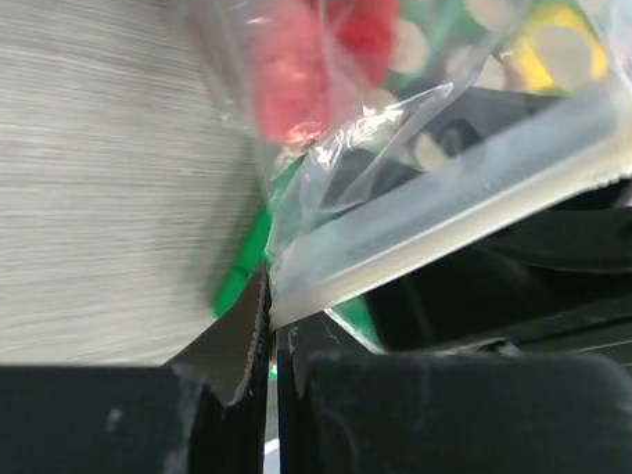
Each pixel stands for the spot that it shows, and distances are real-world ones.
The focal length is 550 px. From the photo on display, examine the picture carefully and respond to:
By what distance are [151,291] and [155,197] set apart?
0.073 meters

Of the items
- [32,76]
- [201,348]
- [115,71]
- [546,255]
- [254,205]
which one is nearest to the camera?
[201,348]

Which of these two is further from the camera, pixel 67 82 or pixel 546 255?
pixel 67 82

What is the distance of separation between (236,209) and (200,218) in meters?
0.028

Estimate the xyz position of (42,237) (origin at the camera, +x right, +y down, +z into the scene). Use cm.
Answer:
(-13.9, 0.0, 26.9)

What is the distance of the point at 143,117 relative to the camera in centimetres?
26.8

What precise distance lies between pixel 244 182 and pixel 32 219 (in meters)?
0.131

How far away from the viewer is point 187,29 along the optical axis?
0.839 ft

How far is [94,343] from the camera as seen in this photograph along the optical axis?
34.0cm

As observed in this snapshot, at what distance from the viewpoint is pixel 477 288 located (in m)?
0.156

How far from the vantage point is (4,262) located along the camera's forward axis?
0.861 ft

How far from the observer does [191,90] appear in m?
0.279

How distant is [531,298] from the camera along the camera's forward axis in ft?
0.464

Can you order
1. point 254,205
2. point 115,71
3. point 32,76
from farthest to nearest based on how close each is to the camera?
1. point 254,205
2. point 115,71
3. point 32,76

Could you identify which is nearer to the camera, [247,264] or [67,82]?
[67,82]

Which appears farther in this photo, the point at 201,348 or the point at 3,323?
the point at 3,323

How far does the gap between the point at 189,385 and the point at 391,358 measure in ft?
0.042

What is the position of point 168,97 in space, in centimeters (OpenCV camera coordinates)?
(-7.6, -7.1, 27.1)

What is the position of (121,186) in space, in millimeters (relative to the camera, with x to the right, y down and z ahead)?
(-104, -27, 284)

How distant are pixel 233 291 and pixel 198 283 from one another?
0.025m

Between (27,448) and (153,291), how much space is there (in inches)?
13.03

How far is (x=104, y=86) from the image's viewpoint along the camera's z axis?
0.244 meters

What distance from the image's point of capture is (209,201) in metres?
0.336
